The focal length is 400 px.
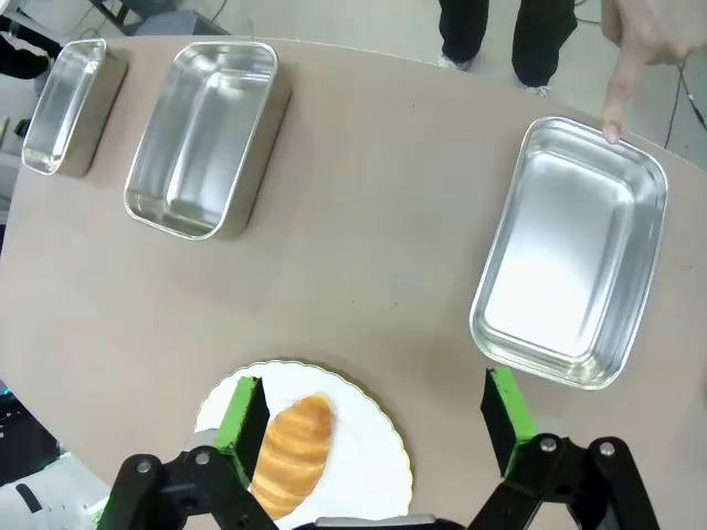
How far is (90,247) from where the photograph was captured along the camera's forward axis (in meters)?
0.423

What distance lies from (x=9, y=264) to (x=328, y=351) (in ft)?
1.854

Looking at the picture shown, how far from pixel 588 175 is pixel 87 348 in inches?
22.99

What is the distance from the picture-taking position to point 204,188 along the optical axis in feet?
1.219

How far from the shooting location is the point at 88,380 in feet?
1.395

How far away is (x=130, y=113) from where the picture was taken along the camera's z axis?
41.1cm

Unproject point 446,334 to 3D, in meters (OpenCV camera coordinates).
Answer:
(0.077, 0.050, 0.324)

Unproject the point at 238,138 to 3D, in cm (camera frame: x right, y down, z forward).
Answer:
(-11.3, -13.2, 36.2)

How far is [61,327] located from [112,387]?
0.125 metres

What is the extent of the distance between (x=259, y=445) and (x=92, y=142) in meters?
0.476

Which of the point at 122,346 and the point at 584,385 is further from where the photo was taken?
the point at 122,346

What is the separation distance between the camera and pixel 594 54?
106.5 cm

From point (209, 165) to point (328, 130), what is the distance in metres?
0.125

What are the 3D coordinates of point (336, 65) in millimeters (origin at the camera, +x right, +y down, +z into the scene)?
(-17, -201, 348)

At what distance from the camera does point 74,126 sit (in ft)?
1.216

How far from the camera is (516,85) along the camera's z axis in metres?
1.143

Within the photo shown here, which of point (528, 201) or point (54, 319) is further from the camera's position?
point (54, 319)

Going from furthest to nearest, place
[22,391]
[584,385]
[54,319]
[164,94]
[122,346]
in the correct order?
1. [22,391]
2. [54,319]
3. [122,346]
4. [164,94]
5. [584,385]

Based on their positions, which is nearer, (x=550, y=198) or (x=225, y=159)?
(x=550, y=198)

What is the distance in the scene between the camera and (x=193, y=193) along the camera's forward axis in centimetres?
37.7

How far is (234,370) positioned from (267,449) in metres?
0.089

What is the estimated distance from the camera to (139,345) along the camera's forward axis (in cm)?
40.1

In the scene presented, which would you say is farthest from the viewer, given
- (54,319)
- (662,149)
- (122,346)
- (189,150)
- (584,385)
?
(54,319)
